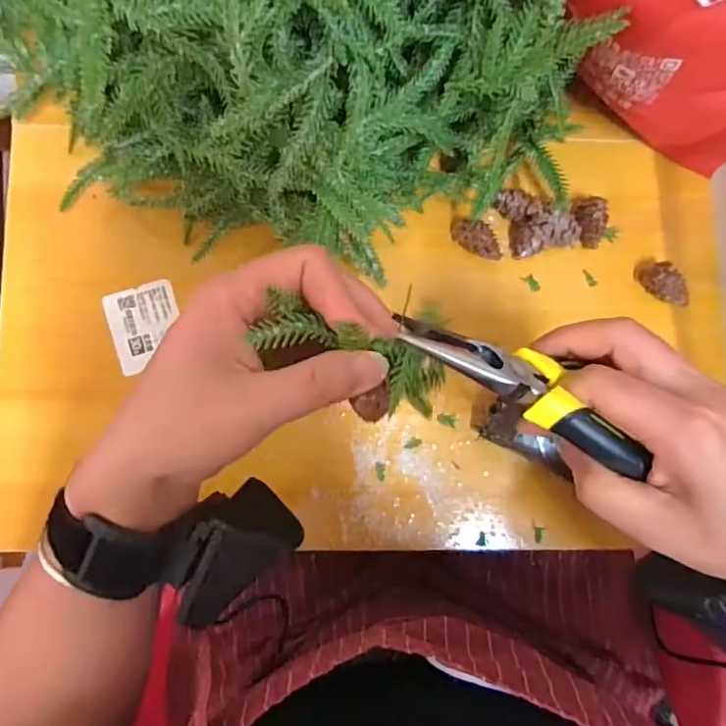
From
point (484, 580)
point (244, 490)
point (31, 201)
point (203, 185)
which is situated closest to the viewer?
point (244, 490)

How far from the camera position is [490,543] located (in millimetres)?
389

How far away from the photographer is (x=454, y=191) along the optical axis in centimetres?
40.8

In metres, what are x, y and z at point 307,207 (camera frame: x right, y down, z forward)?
(-0.033, -0.093, 0.339)

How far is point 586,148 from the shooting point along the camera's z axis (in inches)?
16.52

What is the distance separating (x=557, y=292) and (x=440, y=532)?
0.624 ft

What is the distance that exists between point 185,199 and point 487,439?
0.832ft

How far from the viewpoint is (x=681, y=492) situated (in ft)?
0.709

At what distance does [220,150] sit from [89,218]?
0.453ft

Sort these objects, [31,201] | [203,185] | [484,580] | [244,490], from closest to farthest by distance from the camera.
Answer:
[244,490] < [203,185] < [31,201] < [484,580]

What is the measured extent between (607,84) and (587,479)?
26.4cm

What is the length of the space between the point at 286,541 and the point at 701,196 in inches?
14.18

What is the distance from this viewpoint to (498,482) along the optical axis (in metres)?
0.394

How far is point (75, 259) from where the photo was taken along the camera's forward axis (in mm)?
391

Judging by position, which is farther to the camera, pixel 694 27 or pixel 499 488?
pixel 499 488

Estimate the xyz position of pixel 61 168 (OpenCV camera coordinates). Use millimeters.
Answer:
(-213, -137, 397)

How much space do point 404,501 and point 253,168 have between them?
23.7 cm

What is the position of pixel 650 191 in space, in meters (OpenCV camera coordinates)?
(0.213, -0.127, 0.418)

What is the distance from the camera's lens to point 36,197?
15.37 inches

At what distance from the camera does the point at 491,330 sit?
402mm

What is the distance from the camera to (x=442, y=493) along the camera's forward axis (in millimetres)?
394

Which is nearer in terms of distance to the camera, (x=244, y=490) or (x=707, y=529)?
(x=707, y=529)

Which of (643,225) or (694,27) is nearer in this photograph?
(694,27)
